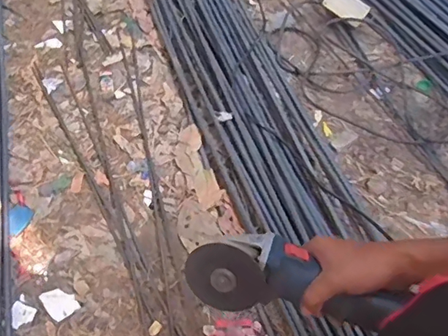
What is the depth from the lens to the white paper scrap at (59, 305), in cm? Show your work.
Edge pixels: (46, 291), (63, 320)
True span across the line of sight ≈ 5.4 cm
Apparent span = √((63 - 46)² + (320 - 291)²) = 34 px
Focal length ≈ 470 px
Depth = focal length × true span / apparent span = 470 × 5.4 / 34 = 74.6 cm
